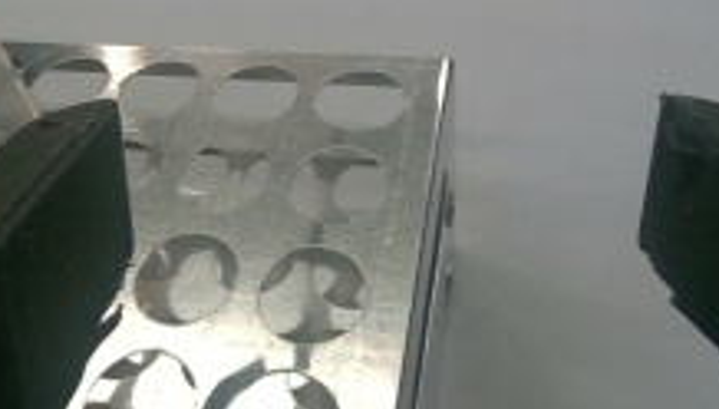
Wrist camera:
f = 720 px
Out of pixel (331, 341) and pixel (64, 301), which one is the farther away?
pixel (331, 341)

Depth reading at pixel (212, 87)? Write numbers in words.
six inches

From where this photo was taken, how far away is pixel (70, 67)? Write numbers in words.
seven inches

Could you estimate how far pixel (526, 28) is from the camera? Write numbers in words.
eleven inches

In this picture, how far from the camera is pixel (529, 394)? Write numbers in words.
seven inches

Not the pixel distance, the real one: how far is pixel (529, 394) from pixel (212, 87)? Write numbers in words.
four inches

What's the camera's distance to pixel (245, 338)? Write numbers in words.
five inches

